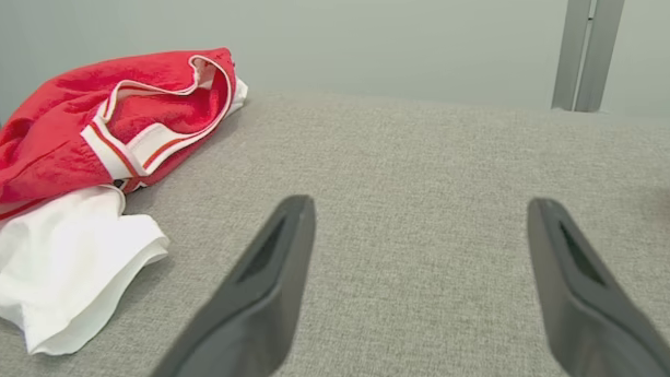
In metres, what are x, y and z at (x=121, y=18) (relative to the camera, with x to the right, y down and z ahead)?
(-0.335, -0.273, 0.890)

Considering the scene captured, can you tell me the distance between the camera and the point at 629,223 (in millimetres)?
305

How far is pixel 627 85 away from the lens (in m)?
0.748

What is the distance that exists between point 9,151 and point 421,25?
23.11 inches

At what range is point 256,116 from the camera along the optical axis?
0.492m

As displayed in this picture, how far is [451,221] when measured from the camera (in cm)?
32.0

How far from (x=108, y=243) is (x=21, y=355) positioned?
0.064 metres

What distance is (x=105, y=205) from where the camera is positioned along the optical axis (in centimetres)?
32.2

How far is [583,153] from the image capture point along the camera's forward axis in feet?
1.262

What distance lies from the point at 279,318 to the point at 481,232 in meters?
0.243

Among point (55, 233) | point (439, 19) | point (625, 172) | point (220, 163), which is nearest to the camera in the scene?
point (55, 233)

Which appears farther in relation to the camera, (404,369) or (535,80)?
(535,80)

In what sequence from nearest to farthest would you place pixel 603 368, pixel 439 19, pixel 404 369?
pixel 603 368 → pixel 404 369 → pixel 439 19

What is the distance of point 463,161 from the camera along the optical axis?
1.251 feet

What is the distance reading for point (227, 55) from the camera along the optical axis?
1.623 ft

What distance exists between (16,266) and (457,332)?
226 millimetres

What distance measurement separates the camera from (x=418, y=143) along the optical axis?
0.412 meters

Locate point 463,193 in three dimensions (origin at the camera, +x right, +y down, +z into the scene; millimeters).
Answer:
(85, 3, 345)

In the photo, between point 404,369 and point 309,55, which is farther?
point 309,55

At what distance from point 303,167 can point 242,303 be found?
31.1 centimetres

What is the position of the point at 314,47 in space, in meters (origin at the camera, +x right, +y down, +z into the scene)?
(-0.030, -0.221, 0.840)

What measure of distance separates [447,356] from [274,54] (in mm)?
699
